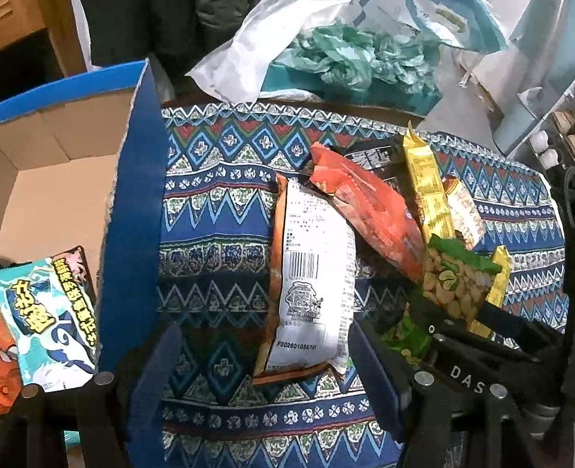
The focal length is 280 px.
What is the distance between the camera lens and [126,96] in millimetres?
192

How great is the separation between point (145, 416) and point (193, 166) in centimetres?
24.1

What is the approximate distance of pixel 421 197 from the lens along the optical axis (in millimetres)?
241

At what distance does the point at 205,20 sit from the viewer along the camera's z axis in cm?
34.2

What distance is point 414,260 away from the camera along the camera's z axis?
0.687 ft

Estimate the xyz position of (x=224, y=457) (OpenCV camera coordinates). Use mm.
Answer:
(-42, 163, 153)

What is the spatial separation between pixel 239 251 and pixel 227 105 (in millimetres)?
167

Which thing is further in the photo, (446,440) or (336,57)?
(336,57)

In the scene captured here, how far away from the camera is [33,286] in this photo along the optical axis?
0.505ft

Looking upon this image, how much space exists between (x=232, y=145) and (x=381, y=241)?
0.543 feet

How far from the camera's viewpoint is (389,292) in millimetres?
252

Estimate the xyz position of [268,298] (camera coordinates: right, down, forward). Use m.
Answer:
(-0.015, 0.049, 0.212)

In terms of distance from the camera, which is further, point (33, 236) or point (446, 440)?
point (33, 236)

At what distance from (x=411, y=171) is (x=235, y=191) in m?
0.167

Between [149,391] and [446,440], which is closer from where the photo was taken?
[446,440]

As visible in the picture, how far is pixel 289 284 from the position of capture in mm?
184

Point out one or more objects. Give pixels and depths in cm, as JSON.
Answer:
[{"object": "patterned tablecloth", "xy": [219, 232], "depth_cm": 22.4}, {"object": "white snack packet", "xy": [311, 278], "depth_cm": 18.6}, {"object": "cardboard box", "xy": [36, 195], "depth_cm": 22.1}, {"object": "teal packet", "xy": [50, 319], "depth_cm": 15.4}, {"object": "green bean packet", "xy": [452, 282], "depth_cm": 16.6}]

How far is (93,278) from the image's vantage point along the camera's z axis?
0.202 m
